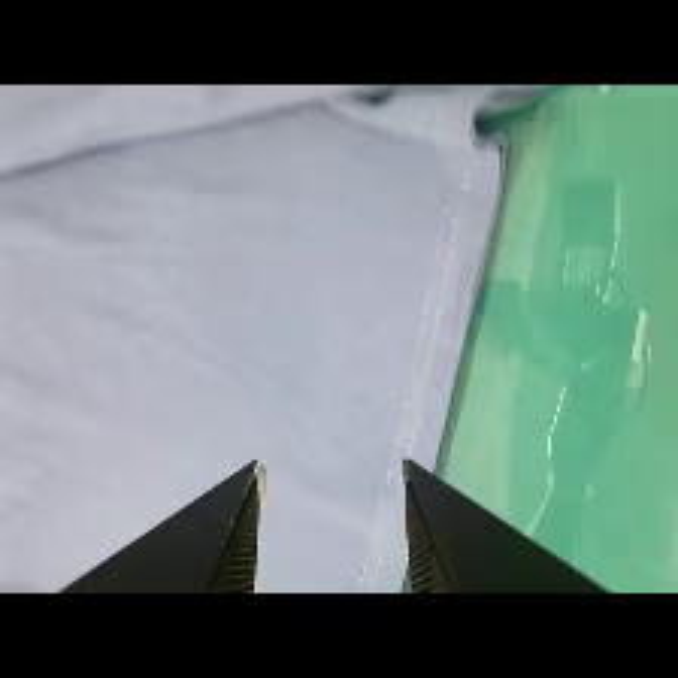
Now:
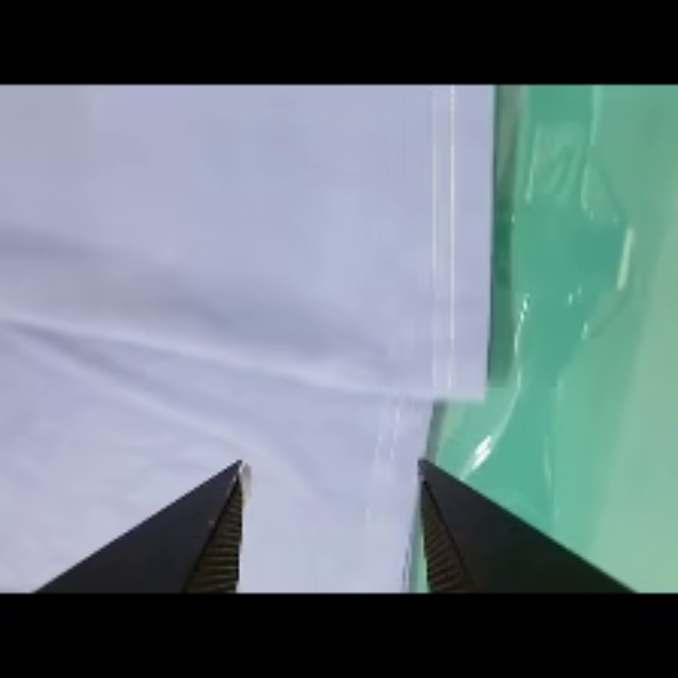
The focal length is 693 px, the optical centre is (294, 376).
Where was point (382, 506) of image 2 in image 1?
[383, 545]
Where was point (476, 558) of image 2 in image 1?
on the gripper
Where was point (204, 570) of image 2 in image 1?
on the gripper
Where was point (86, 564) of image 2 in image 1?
on the gripper
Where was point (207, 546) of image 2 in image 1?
on the gripper
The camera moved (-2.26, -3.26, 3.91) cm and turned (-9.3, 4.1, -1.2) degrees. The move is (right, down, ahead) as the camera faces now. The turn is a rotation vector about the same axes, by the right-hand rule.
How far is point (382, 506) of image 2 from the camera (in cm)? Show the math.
Same point in image 1: (383, 545)
Lens distortion: small
With the camera's turn undone = (383, 545) rotated by (9.3, -4.1, 1.2) degrees = (329, 430)
Disparity in y = 430 - 506 = -76 px
Pixels from centre = 430 - 376 = 54 px
Depth = (focal length * move down - pixels from centre * move ahead) / disparity = (693 * (-3.26) - 54 * 3.91) / (-76) = (-2259.18 - 211.14) / (-76) = -2470.32 / (-76) = 32.5 cm
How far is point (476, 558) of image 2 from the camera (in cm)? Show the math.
Same point in image 1: it moves with the camera, so can't triangulate
Depth by eye ~ 11.9 cm
